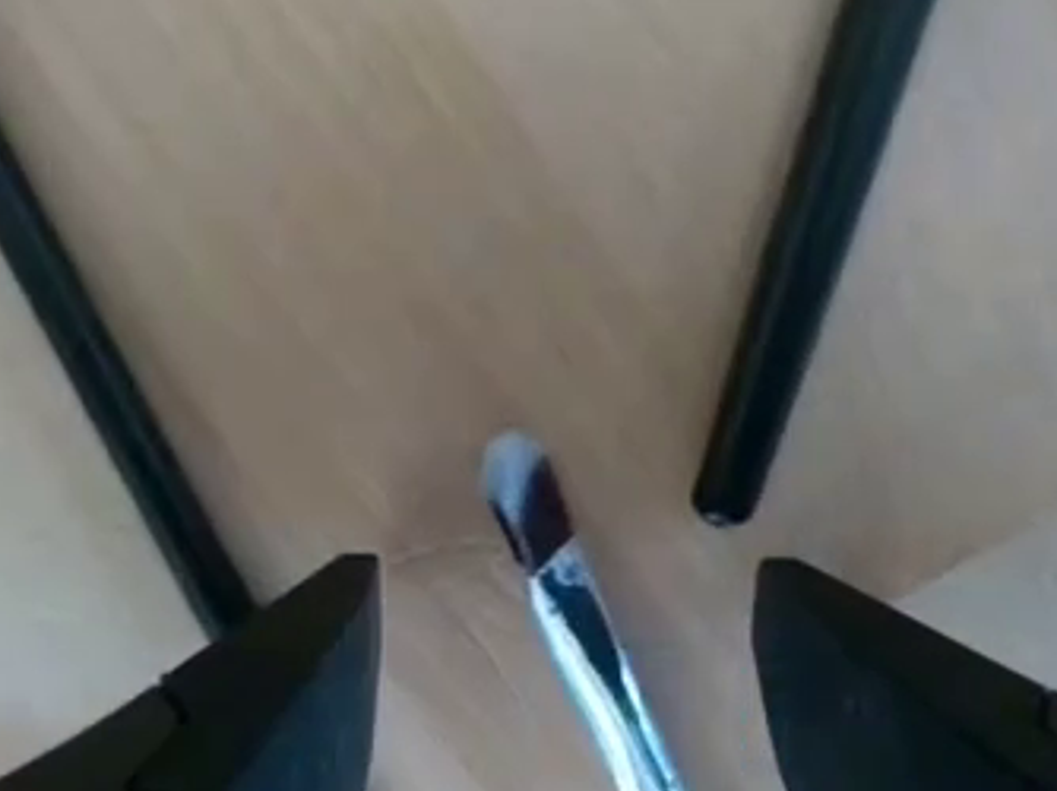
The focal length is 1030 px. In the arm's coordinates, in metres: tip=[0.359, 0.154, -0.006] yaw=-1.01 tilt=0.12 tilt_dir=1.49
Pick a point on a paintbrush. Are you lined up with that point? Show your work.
Paintbrush: at (590, 672)
Going straight down, the gripper lands at: (581, 586)
Offset right in the image ≈ 0.001 m
Offset up in the image ≈ -0.010 m
Image right, in the arm's axes = (cos(yaw), sin(yaw)) = (cos(-1.01), sin(-1.01)) = (0.532, -0.847)
Image up, in the arm's axes = (-sin(yaw), cos(yaw)) = (0.847, 0.532)
Move = offset right × image right + offset up × image up = 0.001 × (0.532, -0.847) + (-0.010) × (0.847, 0.532) = (-0.008, -0.006) m
Goal = tip + move = (0.359, 0.154) + (-0.008, -0.006) = (0.351, 0.148) m
Distance to move = √((-0.008)² + (-0.006)²) = 0.010 m
Lined up (within 0.02 m)? 0.010 < 0.02, so yes
